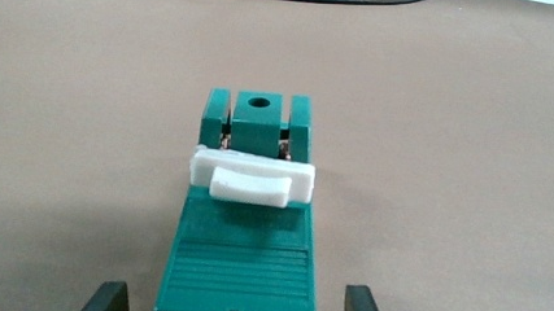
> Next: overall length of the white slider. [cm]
around 3.7cm
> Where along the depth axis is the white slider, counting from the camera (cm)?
around 14.8cm
